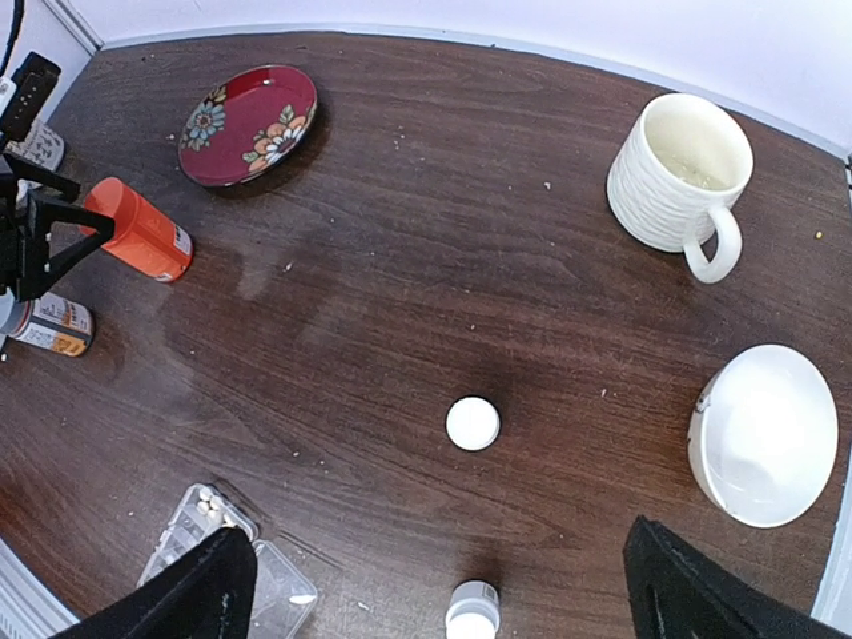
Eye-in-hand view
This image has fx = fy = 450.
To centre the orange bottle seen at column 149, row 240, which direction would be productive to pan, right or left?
Left
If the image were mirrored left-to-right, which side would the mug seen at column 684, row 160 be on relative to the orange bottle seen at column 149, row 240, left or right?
Left
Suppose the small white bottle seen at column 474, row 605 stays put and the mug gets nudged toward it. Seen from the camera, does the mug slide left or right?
Left
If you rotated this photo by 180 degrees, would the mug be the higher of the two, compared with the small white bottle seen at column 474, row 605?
No
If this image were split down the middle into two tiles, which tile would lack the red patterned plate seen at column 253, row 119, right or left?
Right
